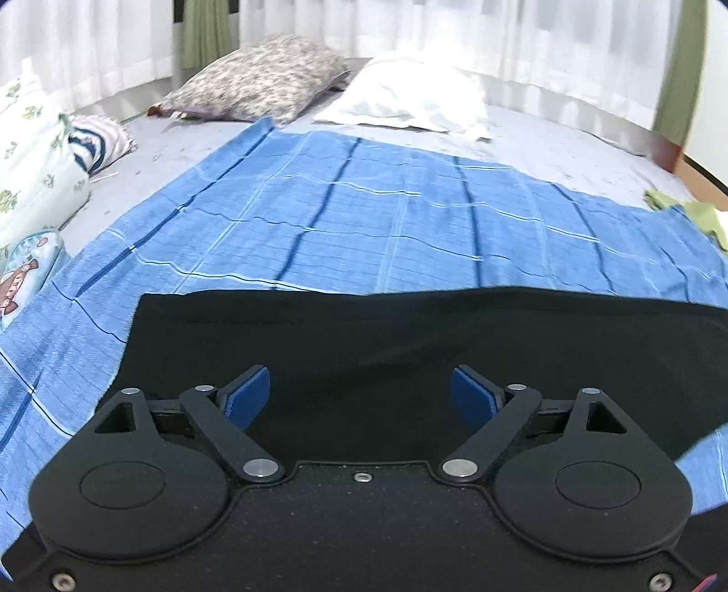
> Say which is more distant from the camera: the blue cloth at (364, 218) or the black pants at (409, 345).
blue cloth
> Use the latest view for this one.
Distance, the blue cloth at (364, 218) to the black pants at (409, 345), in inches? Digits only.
8.3
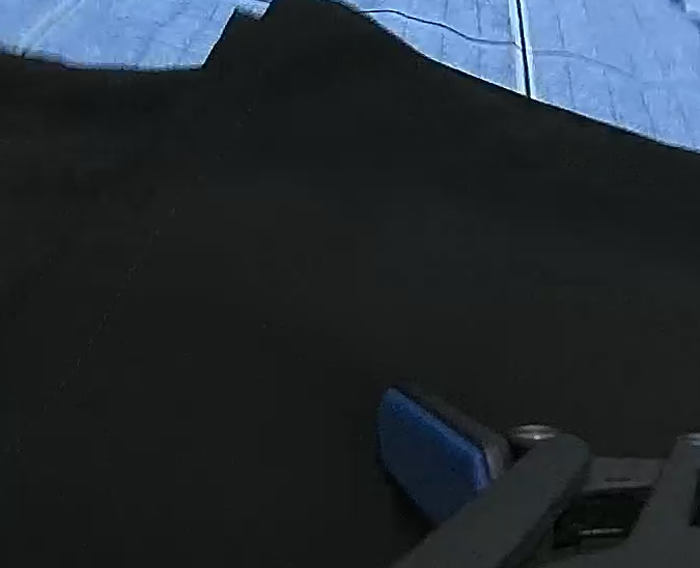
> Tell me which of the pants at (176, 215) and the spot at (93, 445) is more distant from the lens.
pants at (176, 215)
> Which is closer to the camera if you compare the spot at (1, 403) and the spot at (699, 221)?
spot at (1, 403)
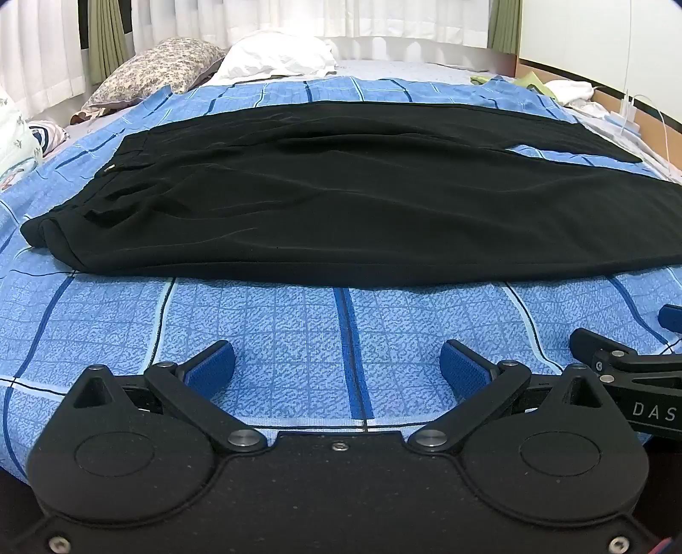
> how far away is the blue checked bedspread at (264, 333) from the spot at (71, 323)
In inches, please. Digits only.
5.4
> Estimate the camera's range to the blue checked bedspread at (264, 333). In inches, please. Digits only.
6.2
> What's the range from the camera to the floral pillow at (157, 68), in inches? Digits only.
33.7
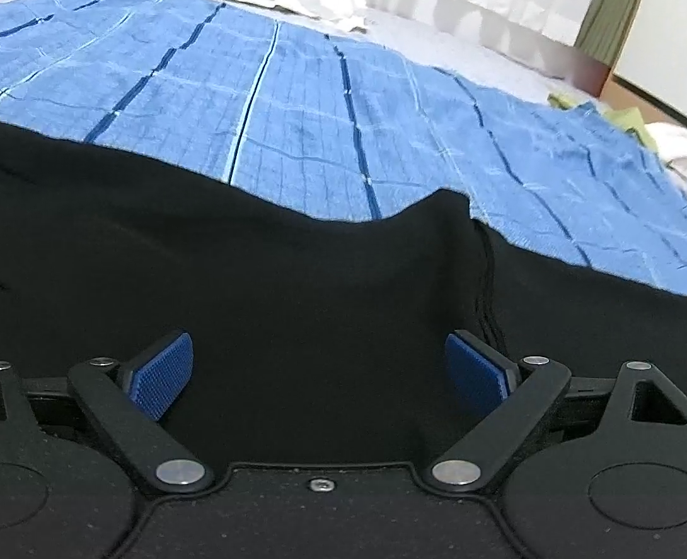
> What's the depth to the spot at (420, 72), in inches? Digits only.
26.3
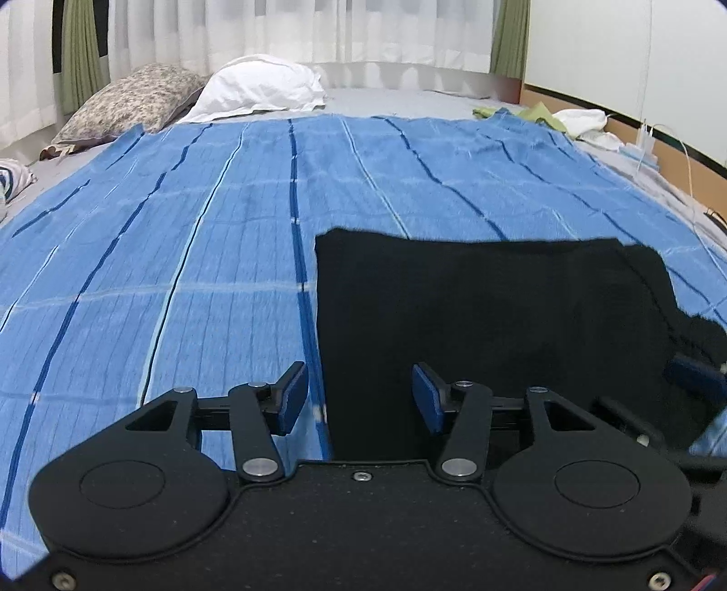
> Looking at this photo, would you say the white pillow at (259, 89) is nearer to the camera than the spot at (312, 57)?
Yes.
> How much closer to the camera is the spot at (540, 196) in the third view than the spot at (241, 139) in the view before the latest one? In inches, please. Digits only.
3.5
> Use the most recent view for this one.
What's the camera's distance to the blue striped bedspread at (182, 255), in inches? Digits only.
11.0
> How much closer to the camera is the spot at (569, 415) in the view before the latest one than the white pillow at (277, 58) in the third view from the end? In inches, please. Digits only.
33.0
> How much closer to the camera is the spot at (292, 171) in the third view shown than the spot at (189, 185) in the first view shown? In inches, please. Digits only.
7.4
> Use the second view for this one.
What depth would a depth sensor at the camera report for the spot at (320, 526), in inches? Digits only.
5.5
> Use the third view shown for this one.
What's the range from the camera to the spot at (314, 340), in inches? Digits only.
6.1
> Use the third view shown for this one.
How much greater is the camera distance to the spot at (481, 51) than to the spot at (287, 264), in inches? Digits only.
48.6
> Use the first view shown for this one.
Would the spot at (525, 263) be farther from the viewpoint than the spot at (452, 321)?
Yes.
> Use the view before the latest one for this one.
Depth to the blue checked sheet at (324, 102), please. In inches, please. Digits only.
18.6
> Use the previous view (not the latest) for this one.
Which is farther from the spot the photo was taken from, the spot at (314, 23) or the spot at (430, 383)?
spot at (314, 23)
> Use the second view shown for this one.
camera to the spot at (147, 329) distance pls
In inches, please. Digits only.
7.2
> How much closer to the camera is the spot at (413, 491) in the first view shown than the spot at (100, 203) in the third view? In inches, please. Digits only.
7.6
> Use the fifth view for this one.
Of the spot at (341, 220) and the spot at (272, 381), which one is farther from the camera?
spot at (341, 220)
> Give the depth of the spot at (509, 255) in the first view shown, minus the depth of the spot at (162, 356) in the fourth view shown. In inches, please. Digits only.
11.0
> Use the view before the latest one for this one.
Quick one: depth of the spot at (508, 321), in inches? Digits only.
10.5
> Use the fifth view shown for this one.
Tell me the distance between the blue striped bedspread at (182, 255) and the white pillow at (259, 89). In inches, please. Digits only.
34.6
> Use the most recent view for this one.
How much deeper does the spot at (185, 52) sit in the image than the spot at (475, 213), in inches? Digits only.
32.4
